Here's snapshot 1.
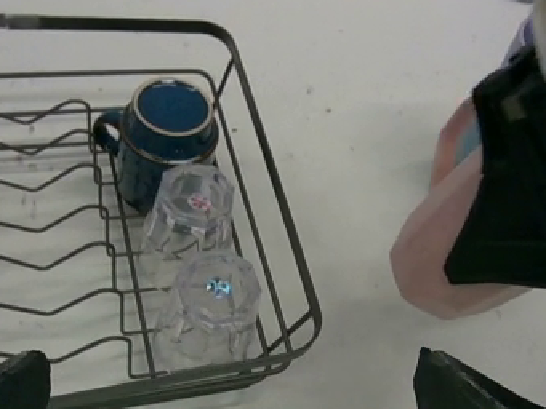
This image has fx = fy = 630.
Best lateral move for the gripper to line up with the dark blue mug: left.
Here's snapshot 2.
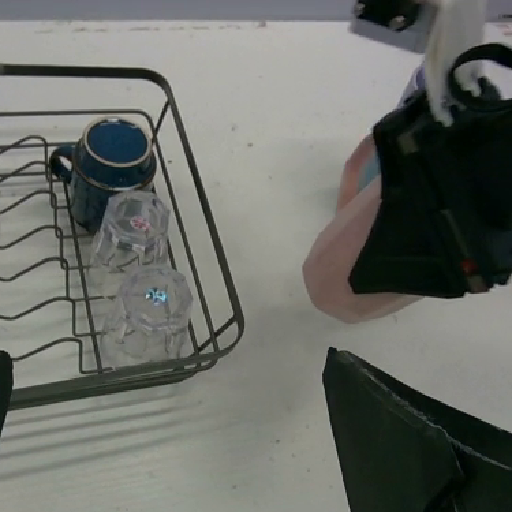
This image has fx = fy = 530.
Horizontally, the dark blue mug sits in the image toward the left.
